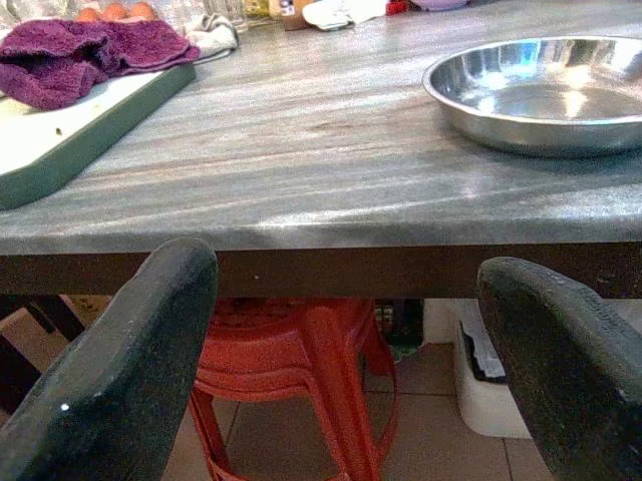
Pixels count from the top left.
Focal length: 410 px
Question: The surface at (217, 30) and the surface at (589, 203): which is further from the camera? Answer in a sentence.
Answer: Ranking the surface at (217, 30) and the surface at (589, 203) by depth, the farther comes out as the surface at (217, 30).

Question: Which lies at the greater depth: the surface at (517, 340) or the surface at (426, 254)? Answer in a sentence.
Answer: Given the surface at (517, 340) and the surface at (426, 254), the farther one from the lens is the surface at (426, 254).

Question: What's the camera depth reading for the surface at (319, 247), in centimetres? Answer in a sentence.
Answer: The surface at (319, 247) appears at a camera distance of 21.3 cm.

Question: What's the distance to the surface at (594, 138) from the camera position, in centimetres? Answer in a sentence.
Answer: In this image, the depth of the surface at (594, 138) is roughly 19.4 cm.

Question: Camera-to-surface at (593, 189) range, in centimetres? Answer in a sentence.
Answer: The camera sees the surface at (593, 189) at a depth of 19.3 cm.

